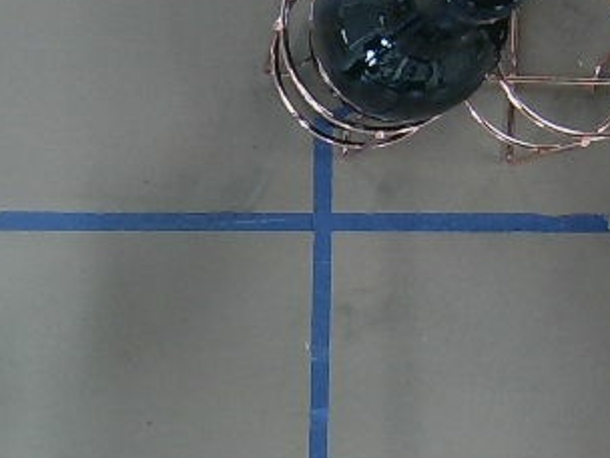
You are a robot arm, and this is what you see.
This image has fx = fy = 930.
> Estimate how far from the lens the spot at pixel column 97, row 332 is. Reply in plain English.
The range from the camera to the spot at pixel column 97, row 332 is 49.5 cm.
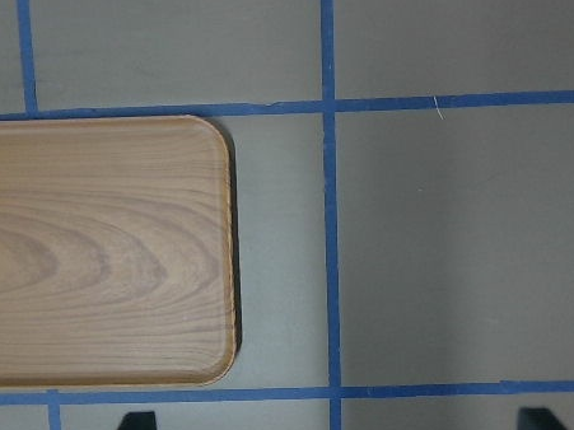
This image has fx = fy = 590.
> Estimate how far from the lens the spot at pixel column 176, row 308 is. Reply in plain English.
The range from the camera to the spot at pixel column 176, row 308 is 49.9 cm.
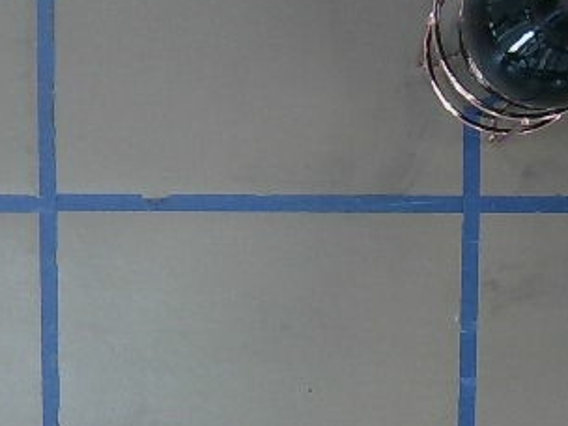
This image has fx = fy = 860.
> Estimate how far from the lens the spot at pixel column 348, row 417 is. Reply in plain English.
The range from the camera to the spot at pixel column 348, row 417 is 50.1 cm.
